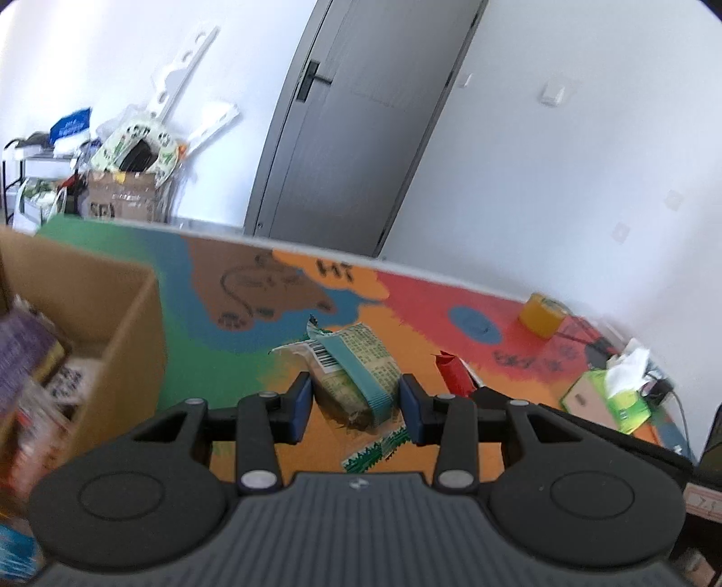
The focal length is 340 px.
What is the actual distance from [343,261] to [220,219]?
1541 millimetres

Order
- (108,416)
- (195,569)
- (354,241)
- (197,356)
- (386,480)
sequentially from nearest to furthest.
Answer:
(195,569) < (386,480) < (108,416) < (197,356) < (354,241)

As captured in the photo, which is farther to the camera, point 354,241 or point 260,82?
point 354,241

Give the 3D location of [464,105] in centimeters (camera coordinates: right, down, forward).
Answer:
(54.9, -101.2, 146.1)

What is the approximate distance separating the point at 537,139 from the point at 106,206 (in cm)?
187.9

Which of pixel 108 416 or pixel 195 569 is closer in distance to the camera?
pixel 195 569

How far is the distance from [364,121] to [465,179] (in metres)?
0.659

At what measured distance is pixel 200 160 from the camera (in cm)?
151.9

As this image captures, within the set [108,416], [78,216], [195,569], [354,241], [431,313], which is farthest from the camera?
[354,241]

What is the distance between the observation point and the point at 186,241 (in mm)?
390

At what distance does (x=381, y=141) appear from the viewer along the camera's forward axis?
1730 millimetres

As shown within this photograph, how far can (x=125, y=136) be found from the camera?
1.048 meters

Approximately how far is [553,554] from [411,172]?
201.3 cm

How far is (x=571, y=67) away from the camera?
0.821 metres

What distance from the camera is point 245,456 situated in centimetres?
6.8

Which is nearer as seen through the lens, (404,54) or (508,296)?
(508,296)

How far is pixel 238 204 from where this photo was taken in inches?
68.74

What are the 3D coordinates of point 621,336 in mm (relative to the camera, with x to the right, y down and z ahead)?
(666, 88, 652)

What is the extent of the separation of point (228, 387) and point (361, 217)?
185.3cm

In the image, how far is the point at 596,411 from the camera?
31.6cm

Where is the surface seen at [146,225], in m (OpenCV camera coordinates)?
(-0.290, -0.105, 0.388)

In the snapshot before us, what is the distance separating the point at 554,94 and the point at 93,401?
1.431 meters

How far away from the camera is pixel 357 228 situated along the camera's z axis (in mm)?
2040
